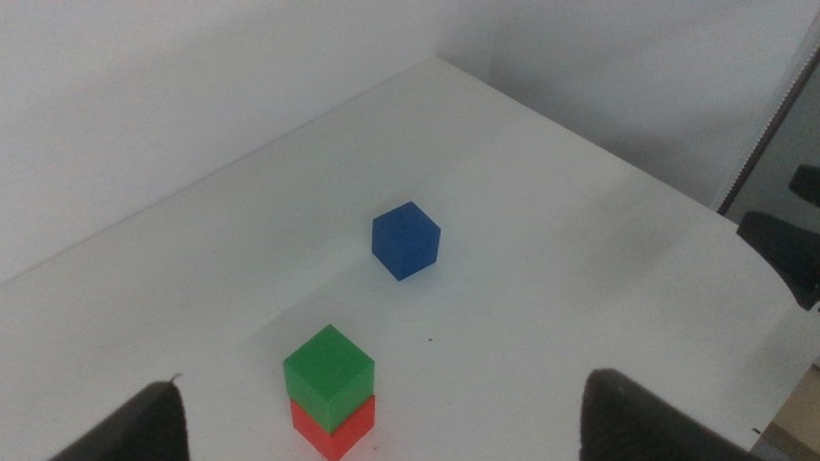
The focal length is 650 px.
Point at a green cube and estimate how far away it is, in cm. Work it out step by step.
Position in the image: (328, 370)
Opposite edges: (301, 348), (359, 405)
Apparent size = sqrt((359 - 301)^2 + (405 - 348)^2) = 81 px
Physical size: about 6.5 cm
Distance = focal length * physical size / apparent size = 650 * 6.5 / 81 = 52.2 cm
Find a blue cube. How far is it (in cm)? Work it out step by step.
Position in the image: (405, 229)
Opposite edges: (375, 256), (436, 224)
Apparent size = sqrt((436 - 375)^2 + (256 - 224)^2) = 69 px
Physical size: about 7.4 cm
Distance = focal length * physical size / apparent size = 650 * 7.4 / 69 = 69.7 cm
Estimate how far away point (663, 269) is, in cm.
68.8
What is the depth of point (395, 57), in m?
0.923
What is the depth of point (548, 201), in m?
0.753
